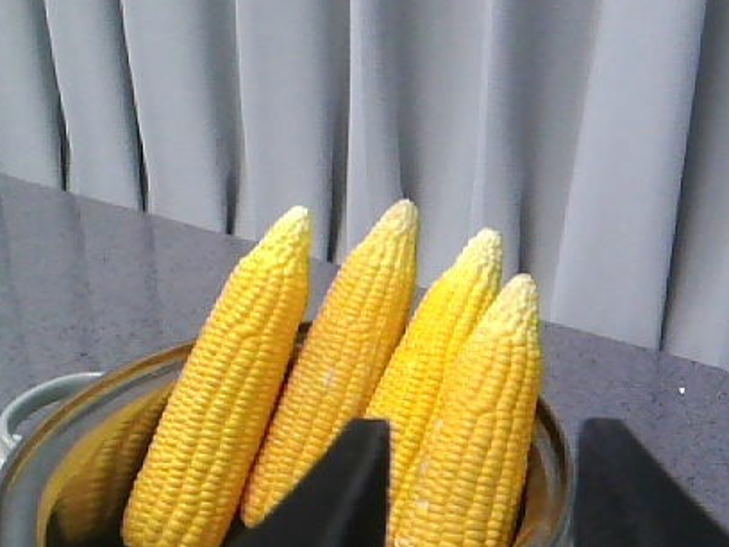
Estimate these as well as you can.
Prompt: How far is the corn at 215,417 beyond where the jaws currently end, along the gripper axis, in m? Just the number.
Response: 0.261

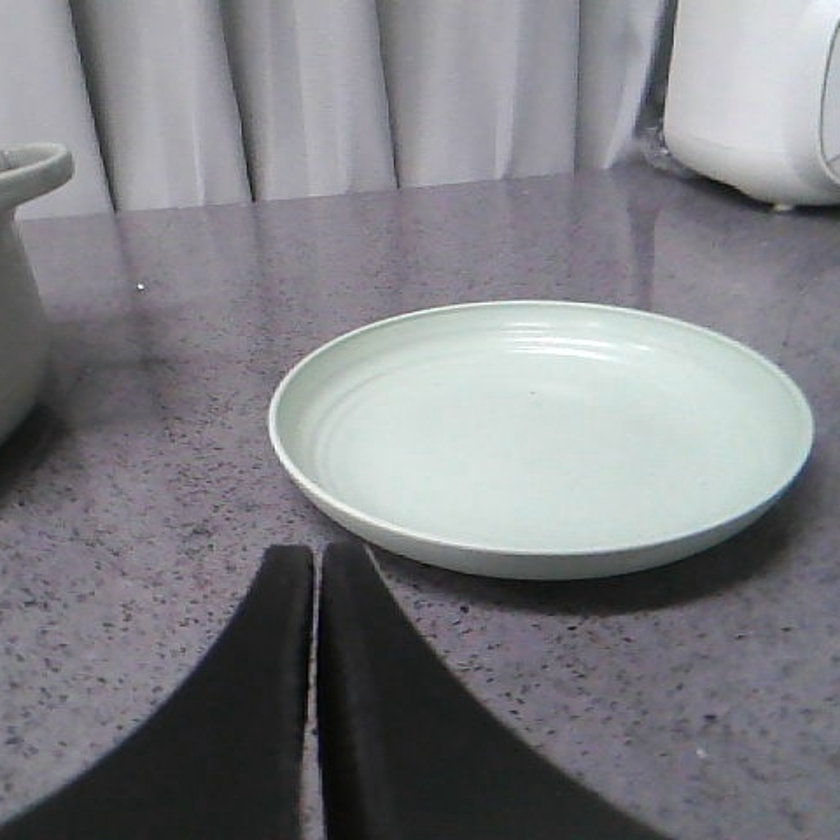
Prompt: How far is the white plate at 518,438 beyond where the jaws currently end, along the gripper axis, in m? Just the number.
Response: 0.219

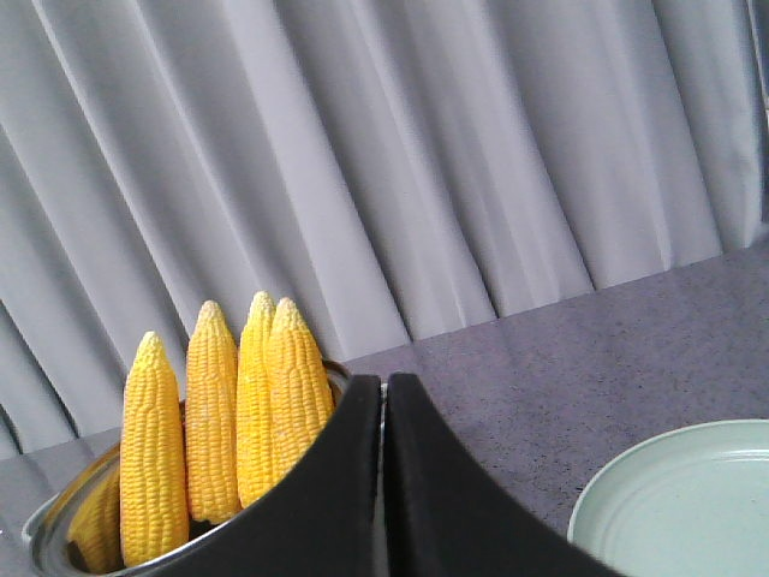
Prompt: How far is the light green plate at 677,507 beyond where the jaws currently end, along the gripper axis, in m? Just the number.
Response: 0.199

